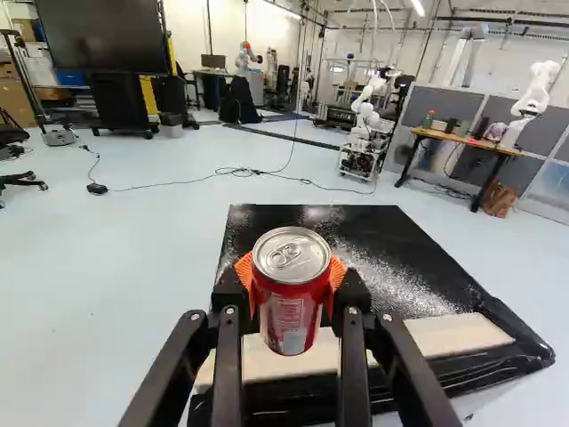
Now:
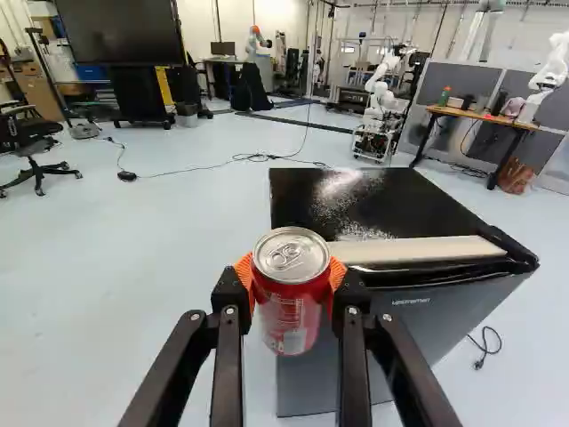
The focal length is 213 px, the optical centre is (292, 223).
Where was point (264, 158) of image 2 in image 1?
[248, 173]
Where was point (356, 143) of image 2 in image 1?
[343, 161]
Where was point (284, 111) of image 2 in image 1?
[273, 125]
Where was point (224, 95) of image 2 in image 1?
[213, 106]
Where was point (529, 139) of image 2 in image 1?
[511, 163]
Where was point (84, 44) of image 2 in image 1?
[66, 49]
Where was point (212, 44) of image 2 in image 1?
[203, 56]
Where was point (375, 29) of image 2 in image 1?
[363, 51]
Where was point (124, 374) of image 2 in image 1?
out of view
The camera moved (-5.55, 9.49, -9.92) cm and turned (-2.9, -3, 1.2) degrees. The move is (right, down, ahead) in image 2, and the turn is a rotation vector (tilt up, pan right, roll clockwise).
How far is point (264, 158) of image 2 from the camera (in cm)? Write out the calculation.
Match in image 1: (248, 173)
Lens distortion: small
With the camera's turn undone = (248, 173) rotated by (2.9, 3, -1.2) degrees = (258, 163)
Parallax in x = 258 - 264 = -6 px, too small to triangulate
Estimated depth ≈ 277.4 cm
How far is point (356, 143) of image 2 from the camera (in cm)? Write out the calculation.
Match in image 1: (343, 161)
Lens distortion: small
With the camera's turn undone = (343, 161) rotated by (2.9, 3, -1.2) degrees = (354, 147)
Parallax in y = 147 - 143 = 4 px, too small to triangulate
Estimated depth ≈ 298.5 cm
